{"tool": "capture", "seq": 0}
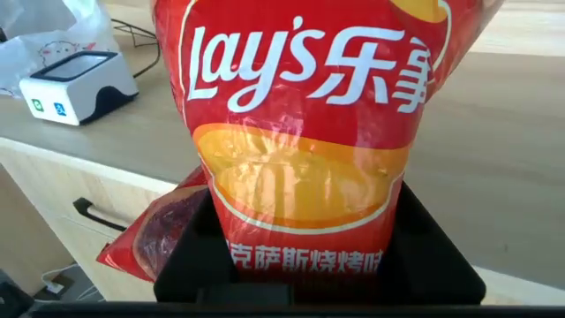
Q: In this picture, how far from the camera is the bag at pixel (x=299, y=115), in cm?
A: 6.0
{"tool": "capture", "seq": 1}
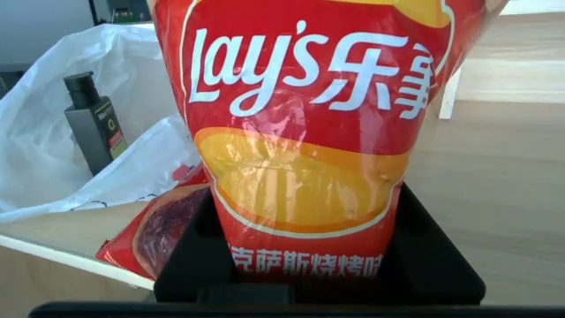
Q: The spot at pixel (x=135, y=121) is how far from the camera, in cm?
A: 48.0
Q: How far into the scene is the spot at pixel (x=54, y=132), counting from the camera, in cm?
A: 38.4
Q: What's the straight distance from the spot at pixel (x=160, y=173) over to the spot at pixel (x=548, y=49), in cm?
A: 58.1
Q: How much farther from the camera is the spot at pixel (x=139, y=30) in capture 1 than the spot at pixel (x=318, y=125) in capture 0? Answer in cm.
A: 34.4
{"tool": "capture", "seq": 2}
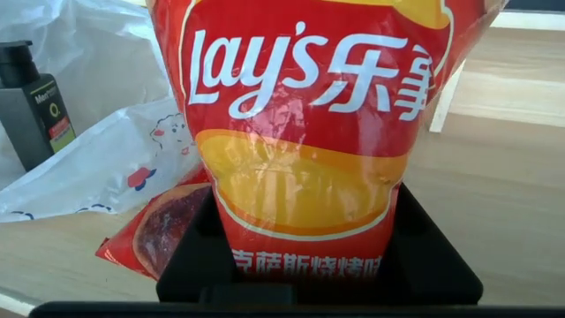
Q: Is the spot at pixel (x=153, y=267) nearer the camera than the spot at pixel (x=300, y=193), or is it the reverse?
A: spot at pixel (x=300, y=193)
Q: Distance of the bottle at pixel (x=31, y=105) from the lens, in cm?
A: 28.5
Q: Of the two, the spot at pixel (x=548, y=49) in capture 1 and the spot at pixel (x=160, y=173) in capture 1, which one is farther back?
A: spot at pixel (x=548, y=49) in capture 1
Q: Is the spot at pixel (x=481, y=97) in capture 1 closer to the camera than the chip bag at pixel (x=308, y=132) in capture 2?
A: No
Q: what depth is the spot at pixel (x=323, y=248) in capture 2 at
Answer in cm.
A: 6.8
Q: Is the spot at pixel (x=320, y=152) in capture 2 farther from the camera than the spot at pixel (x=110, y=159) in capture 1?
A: No
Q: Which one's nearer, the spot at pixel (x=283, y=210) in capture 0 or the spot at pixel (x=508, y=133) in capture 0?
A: spot at pixel (x=283, y=210) in capture 0
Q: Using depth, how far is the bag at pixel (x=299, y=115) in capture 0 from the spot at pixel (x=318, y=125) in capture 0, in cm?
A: 0.5
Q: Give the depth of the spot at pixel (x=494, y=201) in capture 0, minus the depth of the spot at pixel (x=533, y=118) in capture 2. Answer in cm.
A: -25.2
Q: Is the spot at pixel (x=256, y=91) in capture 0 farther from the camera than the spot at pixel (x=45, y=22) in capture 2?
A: No
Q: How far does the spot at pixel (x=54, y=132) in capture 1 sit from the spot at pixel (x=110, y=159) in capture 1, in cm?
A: 8.2
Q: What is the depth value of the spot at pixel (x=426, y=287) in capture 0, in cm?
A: 6.4
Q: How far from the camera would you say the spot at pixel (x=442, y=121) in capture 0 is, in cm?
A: 29.9
